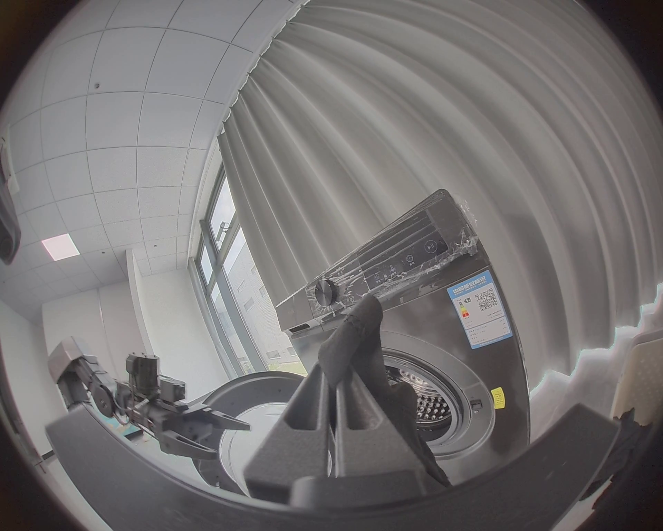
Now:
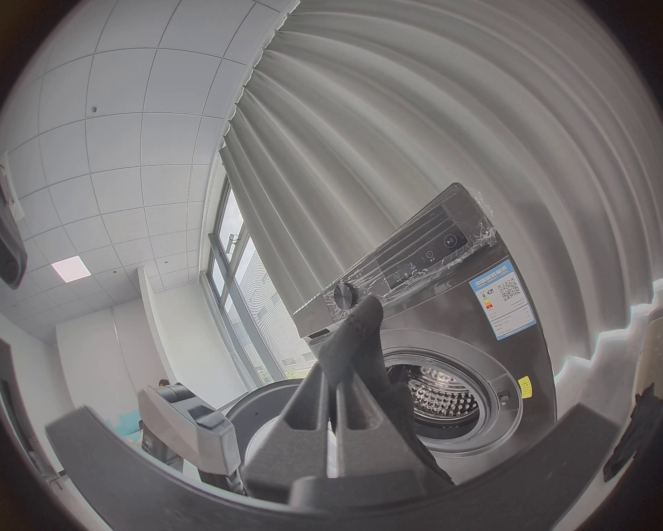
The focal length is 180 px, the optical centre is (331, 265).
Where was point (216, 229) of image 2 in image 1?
[208, 215]
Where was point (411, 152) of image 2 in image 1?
[407, 155]
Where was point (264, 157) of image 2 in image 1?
[261, 147]
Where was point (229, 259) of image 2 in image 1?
[219, 247]
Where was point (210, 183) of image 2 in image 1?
[205, 169]
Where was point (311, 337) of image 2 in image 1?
[292, 331]
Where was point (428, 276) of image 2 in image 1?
[406, 279]
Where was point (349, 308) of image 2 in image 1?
[329, 305]
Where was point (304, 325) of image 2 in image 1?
[285, 318]
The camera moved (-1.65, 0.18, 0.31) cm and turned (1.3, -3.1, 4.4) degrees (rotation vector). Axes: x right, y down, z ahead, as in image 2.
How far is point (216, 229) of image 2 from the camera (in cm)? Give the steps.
Match in image 1: (208, 215)
Lens distortion: too large to triangulate
Depth ≈ 270.1 cm
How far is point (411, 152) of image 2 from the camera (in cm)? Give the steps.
Match in image 1: (407, 155)
Lens distortion: too large to triangulate
Depth ≈ 59.0 cm
